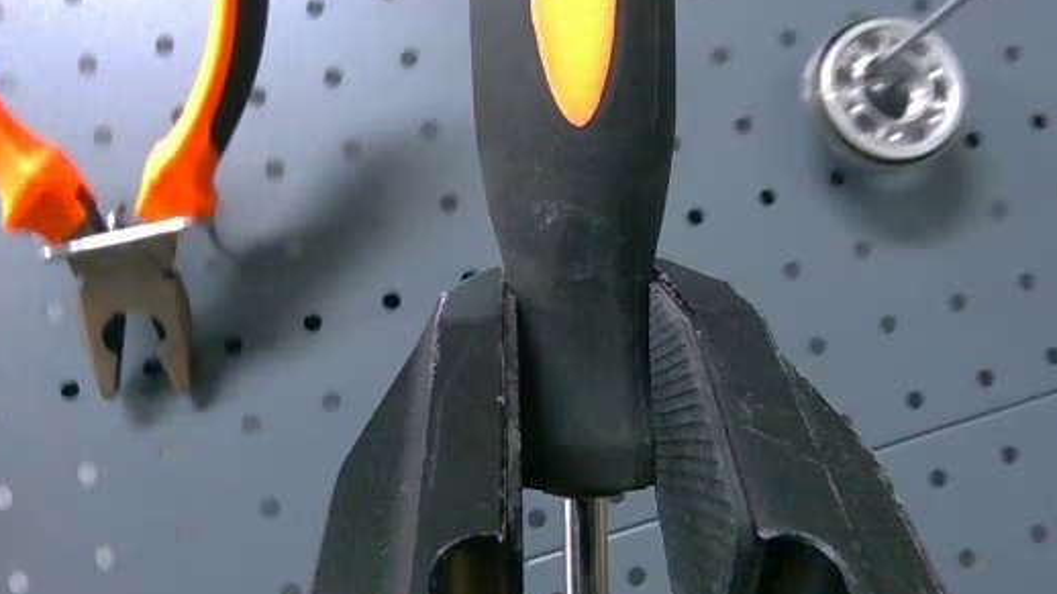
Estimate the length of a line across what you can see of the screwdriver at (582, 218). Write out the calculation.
Physical span: about 1.9 cm
Edge pixels: (492, 220), (662, 217)
Span in pixels = sqrt((662 - 492)^2 + (220 - 217)^2) = 170 px
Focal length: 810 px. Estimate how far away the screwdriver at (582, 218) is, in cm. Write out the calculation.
Depth = focal length * physical span / span in pixels = 810 * 1.9 / 170 = 9.1 cm
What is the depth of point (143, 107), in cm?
25.7
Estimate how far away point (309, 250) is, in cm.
24.9
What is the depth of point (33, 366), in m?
0.242
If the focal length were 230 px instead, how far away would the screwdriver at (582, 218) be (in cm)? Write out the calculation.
Depth = focal length * physical span / span in pixels = 230 * 1.9 / 170 = 2.6 cm
